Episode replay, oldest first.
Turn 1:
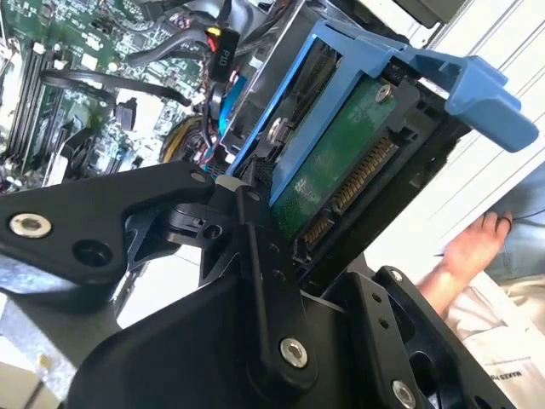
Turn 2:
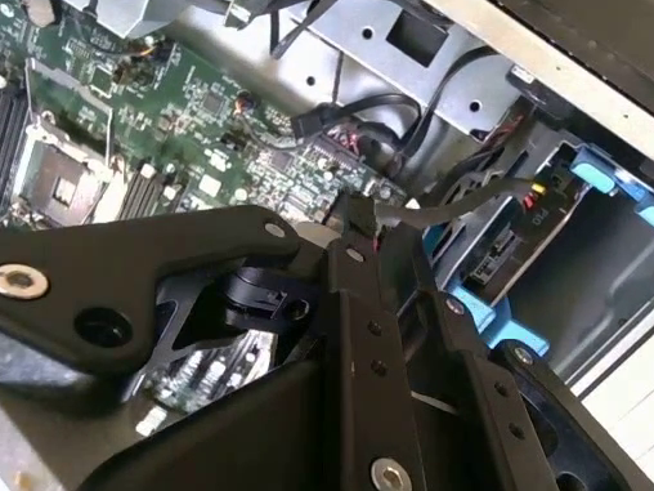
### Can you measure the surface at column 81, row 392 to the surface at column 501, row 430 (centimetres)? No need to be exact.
Approx. 6 cm.

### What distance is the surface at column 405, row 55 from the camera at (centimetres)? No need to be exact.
Approx. 24 cm.

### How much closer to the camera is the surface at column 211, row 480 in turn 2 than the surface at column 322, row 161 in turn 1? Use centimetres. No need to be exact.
5 cm.

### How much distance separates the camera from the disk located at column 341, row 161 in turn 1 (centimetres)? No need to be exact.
Approx. 10 cm.

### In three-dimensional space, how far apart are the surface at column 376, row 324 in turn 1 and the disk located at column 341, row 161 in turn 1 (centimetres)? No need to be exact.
Approx. 5 cm.

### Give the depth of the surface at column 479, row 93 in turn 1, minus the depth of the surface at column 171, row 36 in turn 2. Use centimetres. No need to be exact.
-27 cm.

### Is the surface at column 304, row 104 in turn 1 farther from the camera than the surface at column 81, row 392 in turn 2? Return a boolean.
True

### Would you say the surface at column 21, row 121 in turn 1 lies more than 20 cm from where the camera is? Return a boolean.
True

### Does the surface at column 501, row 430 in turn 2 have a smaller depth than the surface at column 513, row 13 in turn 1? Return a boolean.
True

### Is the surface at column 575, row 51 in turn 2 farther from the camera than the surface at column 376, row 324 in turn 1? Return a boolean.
True

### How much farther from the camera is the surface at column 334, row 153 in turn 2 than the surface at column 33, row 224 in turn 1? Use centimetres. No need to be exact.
28 cm.

